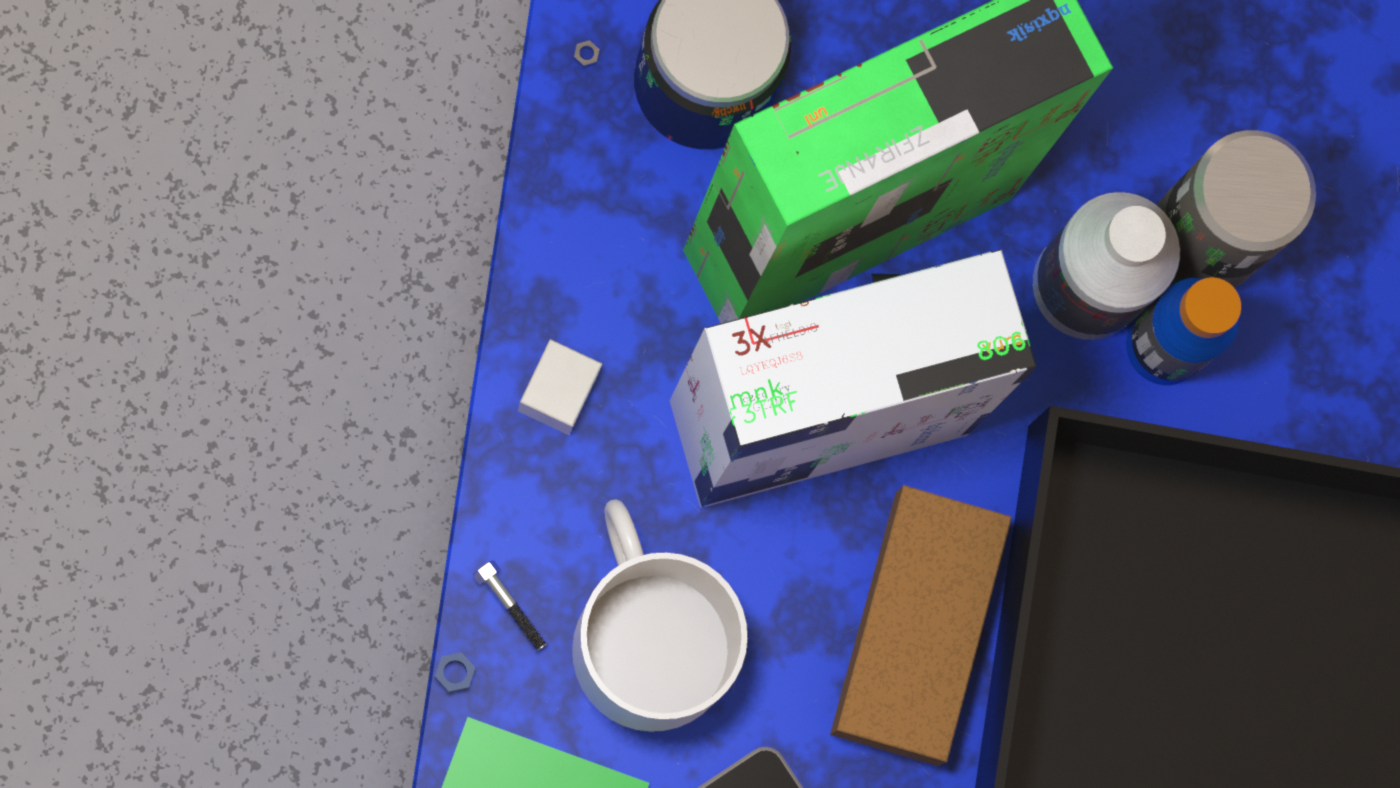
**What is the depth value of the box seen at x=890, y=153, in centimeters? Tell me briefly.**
About 172 cm.

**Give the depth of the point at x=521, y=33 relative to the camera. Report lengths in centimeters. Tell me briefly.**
Close to 265 cm.

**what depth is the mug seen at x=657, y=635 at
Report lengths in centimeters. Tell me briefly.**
Roughly 196 cm from the viewpoint.

